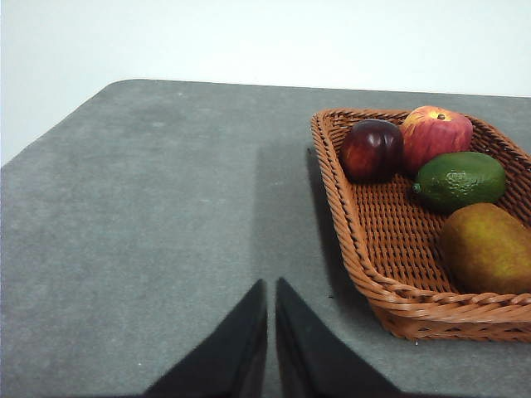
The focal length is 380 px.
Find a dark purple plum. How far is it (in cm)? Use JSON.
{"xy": [371, 149], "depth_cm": 36.4}
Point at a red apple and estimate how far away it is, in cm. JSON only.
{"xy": [437, 135], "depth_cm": 36.4}
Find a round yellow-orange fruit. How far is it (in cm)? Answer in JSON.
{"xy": [489, 247], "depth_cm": 24.8}
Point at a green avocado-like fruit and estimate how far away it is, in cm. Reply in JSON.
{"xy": [460, 177], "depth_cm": 32.5}
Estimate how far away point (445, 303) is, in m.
0.197
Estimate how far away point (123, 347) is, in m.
0.231
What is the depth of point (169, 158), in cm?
44.2
